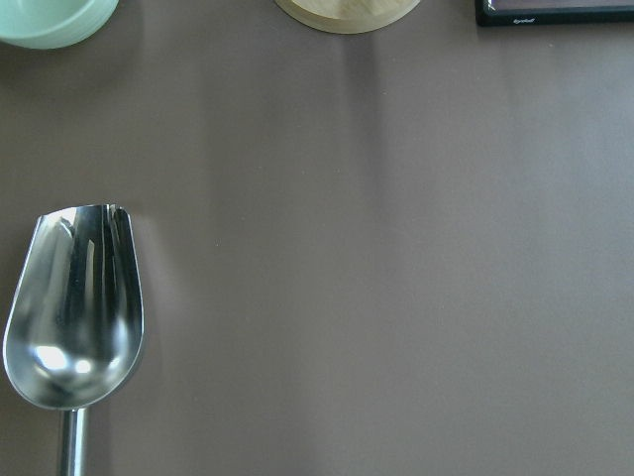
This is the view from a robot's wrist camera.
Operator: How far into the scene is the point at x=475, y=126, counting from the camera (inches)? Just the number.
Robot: 13.9
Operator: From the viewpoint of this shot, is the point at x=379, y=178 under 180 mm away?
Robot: No
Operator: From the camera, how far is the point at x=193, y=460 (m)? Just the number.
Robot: 0.342
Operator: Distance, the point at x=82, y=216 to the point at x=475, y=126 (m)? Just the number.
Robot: 0.308
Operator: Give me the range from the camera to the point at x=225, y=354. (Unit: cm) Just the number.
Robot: 34.7
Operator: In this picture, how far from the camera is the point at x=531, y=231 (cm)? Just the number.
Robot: 34.6
